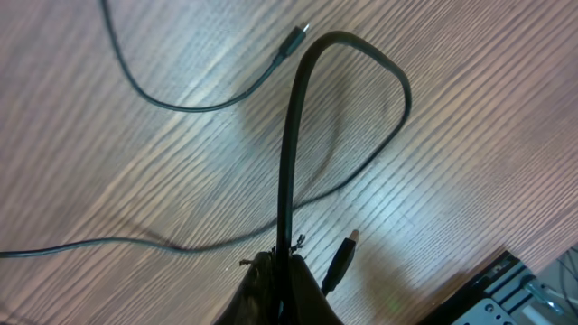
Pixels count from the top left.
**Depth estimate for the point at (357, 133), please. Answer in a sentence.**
I'd estimate 0.27 m.

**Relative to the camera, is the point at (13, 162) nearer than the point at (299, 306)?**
no

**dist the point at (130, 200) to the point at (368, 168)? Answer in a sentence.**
I get 0.23 m.

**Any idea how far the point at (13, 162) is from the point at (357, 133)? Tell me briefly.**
Approximately 0.31 m.

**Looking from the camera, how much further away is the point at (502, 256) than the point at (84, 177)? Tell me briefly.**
Estimated 0.06 m.

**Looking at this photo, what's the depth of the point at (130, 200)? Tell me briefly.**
0.27 m or so.

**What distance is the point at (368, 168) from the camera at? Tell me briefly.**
Estimated at 0.28 m.

